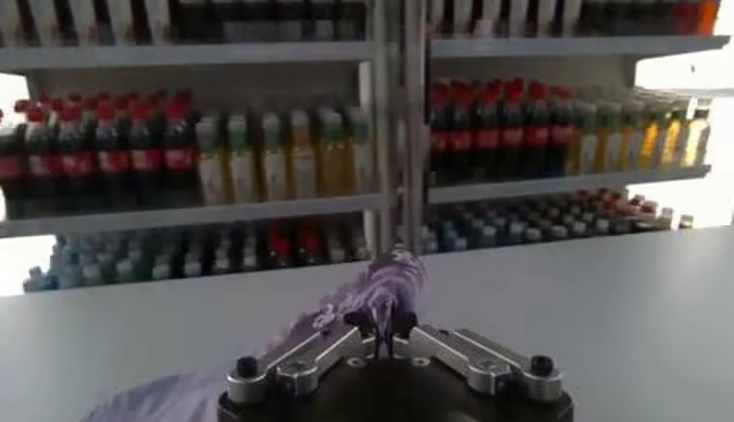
Could you estimate how far the spot at pixel x=100, y=201 is from the camera? No need to be exact. Answer in a sentence. -> The spot at pixel x=100, y=201 lies at roughly 100 cm from the camera.
Depth to the spot at pixel x=130, y=41, please. No need to be exact. Answer in a sentence. -> The camera is separated from the spot at pixel x=130, y=41 by 95 cm.
Give an estimate of the distance between the spot at pixel x=73, y=239 and the spot at pixel x=130, y=41. No need to be exact. Answer in a sentence. -> The distance from the spot at pixel x=73, y=239 to the spot at pixel x=130, y=41 is 62 cm.
Please identify which of the spot at pixel x=467, y=193 and the spot at pixel x=147, y=161 is nearest the camera. Answer in a sentence. -> Looking at the spot at pixel x=467, y=193 and the spot at pixel x=147, y=161, the camera sits closer to the spot at pixel x=147, y=161.
I'd like to know the distance between the spot at pixel x=553, y=267 and the spot at pixel x=467, y=193. No need to be exact. Answer in a sentence. -> The spot at pixel x=553, y=267 and the spot at pixel x=467, y=193 are 59 cm apart.
How far from the camera would you say the spot at pixel x=73, y=239 is? No need to be exact. Answer in a sentence. -> The image puts the spot at pixel x=73, y=239 at a depth of 124 cm.
Distance of the spot at pixel x=553, y=267 from the lens? No need to be exact. Answer in a sentence. -> The camera sees the spot at pixel x=553, y=267 at a depth of 57 cm.
Need depth of the spot at pixel x=727, y=362 from the camera. No need to be exact. Answer in a sentence. -> Relative to the camera, the spot at pixel x=727, y=362 sits at a depth of 40 cm.
